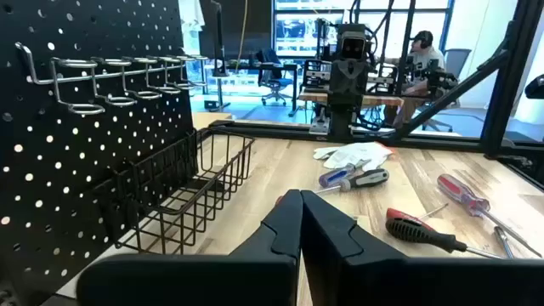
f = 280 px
Is a rightward sweep from the image centre the one that risks meeting the grey-handled screwdriver at x=375, y=177? Yes
Advising a photographer using on-camera flash on two matching objects: which risks being underexposed, the metal shaft at x=471, y=250 or the grey-handled screwdriver at x=375, y=177? The grey-handled screwdriver
Would a line sliding down from the top of the photo reach the metal shaft at x=471, y=250 before the grey-handled screwdriver at x=375, y=177? No
